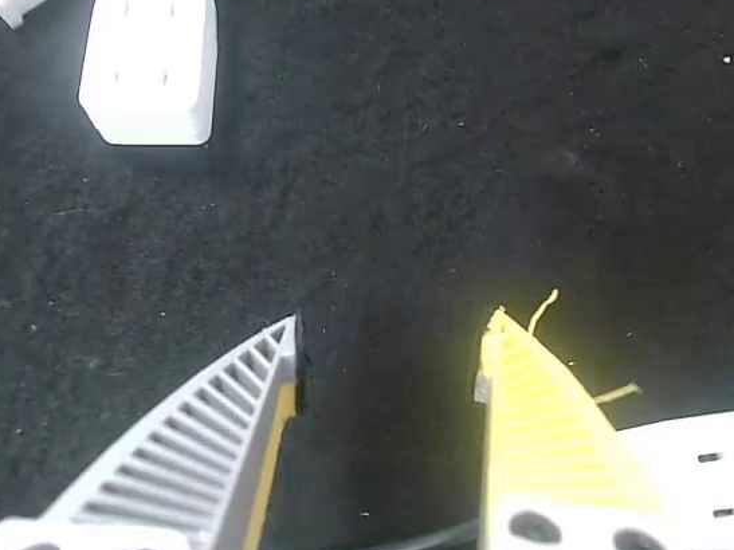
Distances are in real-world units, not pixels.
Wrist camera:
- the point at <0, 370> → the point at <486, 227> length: 13.4 cm.
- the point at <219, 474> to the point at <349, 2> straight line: 15.7 cm.
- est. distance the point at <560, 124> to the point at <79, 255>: 14.4 cm.
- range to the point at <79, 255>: 16.5 cm.
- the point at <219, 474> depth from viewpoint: 8.6 cm.
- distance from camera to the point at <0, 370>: 15.6 cm.
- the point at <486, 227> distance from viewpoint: 17.5 cm.
